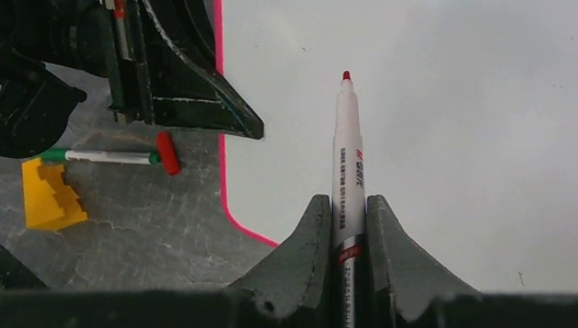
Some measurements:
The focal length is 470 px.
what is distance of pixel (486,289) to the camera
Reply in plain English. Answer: Roughly 30.1 centimeters.
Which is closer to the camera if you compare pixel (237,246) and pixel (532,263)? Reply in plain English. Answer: Going with pixel (532,263).
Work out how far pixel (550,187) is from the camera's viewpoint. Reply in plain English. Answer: 24.2 centimeters or so.
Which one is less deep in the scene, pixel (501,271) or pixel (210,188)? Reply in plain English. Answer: Going with pixel (501,271).
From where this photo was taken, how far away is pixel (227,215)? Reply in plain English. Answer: It's roughly 40.2 centimeters from the lens.
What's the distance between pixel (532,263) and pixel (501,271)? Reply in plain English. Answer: 2.1 centimeters
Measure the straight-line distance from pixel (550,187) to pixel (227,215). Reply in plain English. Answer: My estimate is 25.1 centimeters.
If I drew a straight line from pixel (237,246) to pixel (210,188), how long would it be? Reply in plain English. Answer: It's about 6.0 centimeters.
